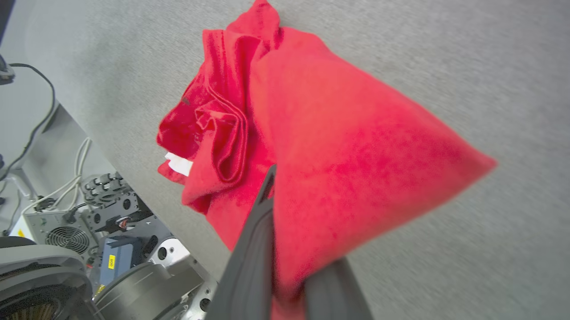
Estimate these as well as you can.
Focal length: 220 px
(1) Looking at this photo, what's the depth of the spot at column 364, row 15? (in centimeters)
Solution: 18.5 centimeters.
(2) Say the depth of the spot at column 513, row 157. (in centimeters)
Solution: 14.5 centimeters.
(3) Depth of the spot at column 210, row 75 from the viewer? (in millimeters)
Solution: 168 millimeters.
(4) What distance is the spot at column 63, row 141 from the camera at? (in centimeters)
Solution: 93.9 centimeters.
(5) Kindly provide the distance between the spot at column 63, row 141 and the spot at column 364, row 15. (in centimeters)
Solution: 129.5 centimeters.
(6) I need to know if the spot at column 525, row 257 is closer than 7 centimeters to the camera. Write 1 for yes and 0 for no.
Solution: 0
